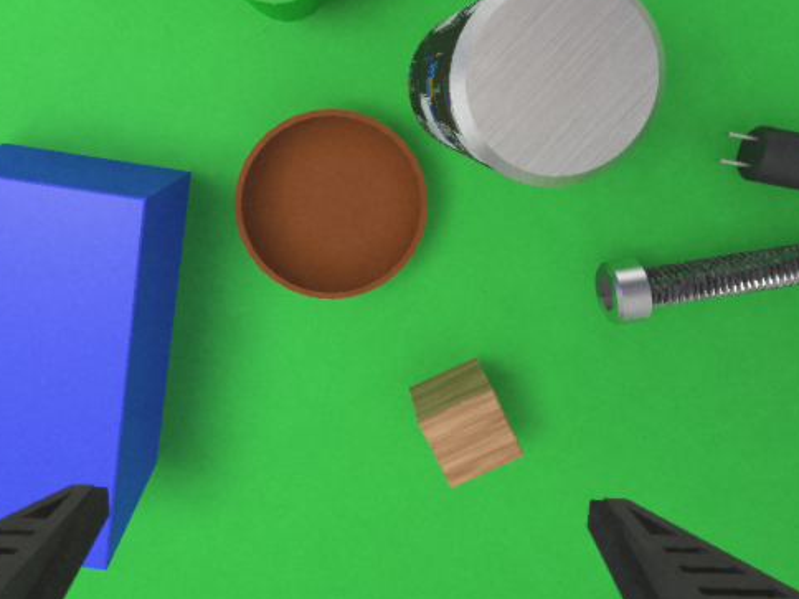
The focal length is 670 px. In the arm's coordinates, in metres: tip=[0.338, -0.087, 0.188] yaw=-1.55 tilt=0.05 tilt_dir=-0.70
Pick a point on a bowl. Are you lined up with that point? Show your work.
Bowl: at (330, 203)
Where the gripper would land: (336, 209)
Offset right in the image ≈ -0.002 m
Offset up in the image ≈ 0.003 m
Image right, in the arm's axes = (cos(yaw), sin(yaw)) = (cos(-1.55), sin(-1.55)) = (0.021, -1.000)
Image up, in the arm's axes = (-sin(yaw), cos(yaw)) = (1.000, 0.021)
Move = offset right × image right + offset up × image up = -0.002 × (0.021, -1.000) + 0.003 × (1.000, 0.021) = (0.003, 0.002) m
Goal = tip + move = (0.338, -0.087) + (0.003, 0.002) = (0.341, -0.085) m
Distance to move = √(0.003² + 0.002²) = 0.004 m
Lined up (within 0.02 m)? 0.004 < 0.02, so yes
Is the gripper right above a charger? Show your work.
Charger: at (794, 160)
Where the gripper would land: (336, 209)
Offset right in the image ≈ 0.208 m
Offset up in the image ≈ 0.030 m
Image right, in the arm's axes = (cos(yaw), sin(yaw)) = (cos(-1.55), sin(-1.55)) = (0.021, -1.000)
Image up, in the arm's axes = (-sin(yaw), cos(yaw)) = (1.000, 0.021)
Move = offset right × image right + offset up × image up = 0.208 × (0.021, -1.000) + 0.030 × (1.000, 0.021) = (0.034, -0.207) m
Goal = tip + move = (0.338, -0.087) + (0.034, -0.207) = (0.372, -0.294) m
Distance to move = √(0.034² + (-0.207)²) = 0.210 m
Lined up (within 0.02 m)? 0.210 ≥ 0.02, so no
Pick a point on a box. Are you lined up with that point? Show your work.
Box: at (28, 335)
Where the gripper would land: (336, 209)
Offset right in the image ≈ -0.116 m
Offset up in the image ≈ -0.036 m
Image right, in the arm's axes = (cos(yaw), sin(yaw)) = (cos(-1.55), sin(-1.55)) = (0.021, -1.000)
Image up, in the arm's axes = (-sin(yaw), cos(yaw)) = (1.000, 0.021)
Move = offset right × image right + offset up × image up = -0.116 × (0.021, -1.000) + (-0.036) × (1.000, 0.021) = (-0.038, 0.115) m
Goal = tip + move = (0.338, -0.087) + (-0.038, 0.115) = (0.300, 0.028) m
Distance to move = √((-0.038)² + 0.115²) = 0.121 m
Lined up (within 0.02 m)? 0.121 ≥ 0.02, so no
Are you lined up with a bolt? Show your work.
Bolt: at (718, 276)
Where the gripper would land: (336, 209)
Offset right in the image ≈ 0.181 m
Offset up in the image ≈ -0.026 m
Image right, in the arm's axes = (cos(yaw), sin(yaw)) = (cos(-1.55), sin(-1.55)) = (0.021, -1.000)
Image up, in the arm's axes = (-sin(yaw), cos(yaw)) = (1.000, 0.021)
Move = offset right × image right + offset up × image up = 0.181 × (0.021, -1.000) + (-0.026) × (1.000, 0.021) = (-0.022, -0.182) m
Goal = tip + move = (0.338, -0.087) + (-0.022, -0.182) = (0.316, -0.269) m
Distance to move = √((-0.022)² + (-0.182)²) = 0.183 m
Lined up (within 0.02 m)? 0.183 ≥ 0.02, so no
